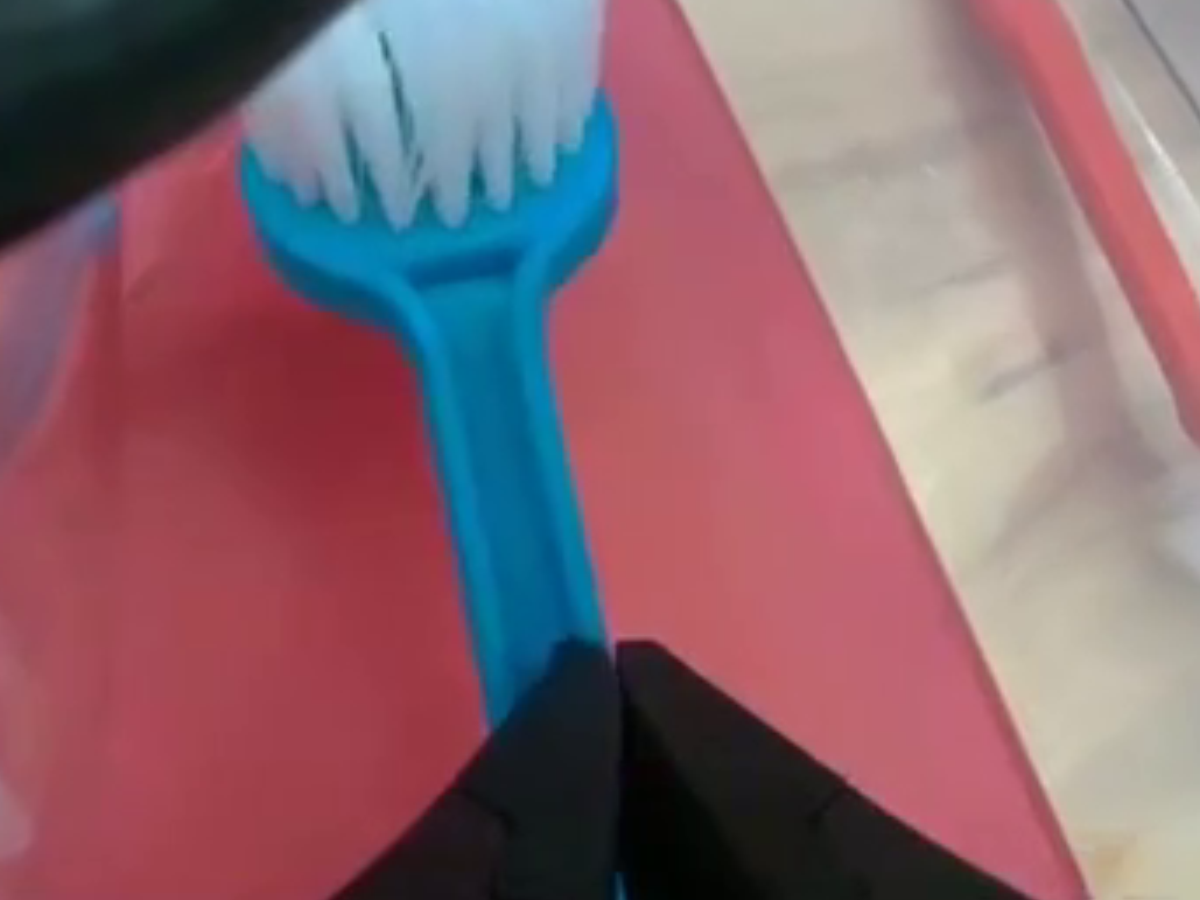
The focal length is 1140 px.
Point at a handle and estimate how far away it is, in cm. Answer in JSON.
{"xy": [481, 320], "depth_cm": 11.1}
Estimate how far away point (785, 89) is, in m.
0.20
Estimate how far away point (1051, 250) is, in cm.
21.4
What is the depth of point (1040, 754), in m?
0.18
